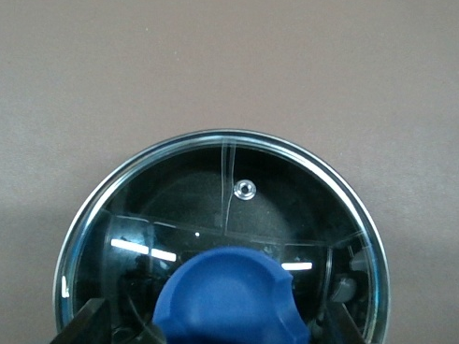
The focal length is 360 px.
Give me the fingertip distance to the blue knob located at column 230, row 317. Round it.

Around 3 centimetres

